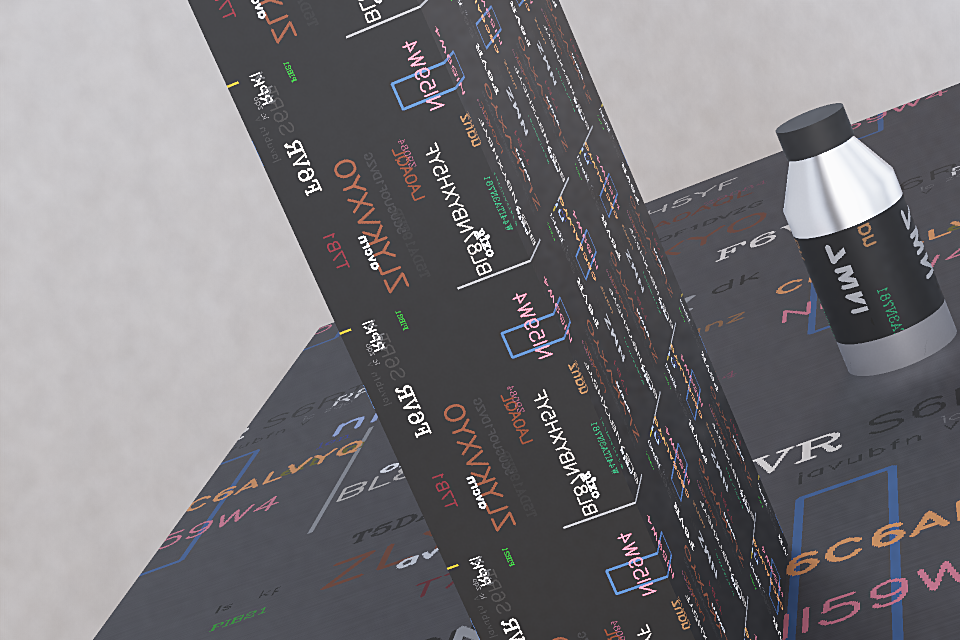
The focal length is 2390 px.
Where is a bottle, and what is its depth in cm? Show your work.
Position in the image: (860, 246)
Endpoints: (807, 112), (908, 365)
Apparent span = √((908 − 807)² + (365 − 112)²) = 272 px
Physical span ≈ 11.3 cm
Depth = focal length × physical span / apparent span = 2390 × 11.3 / 272 = 99.3 cm
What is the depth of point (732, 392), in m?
1.060
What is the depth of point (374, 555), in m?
1.053
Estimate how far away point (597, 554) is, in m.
0.650
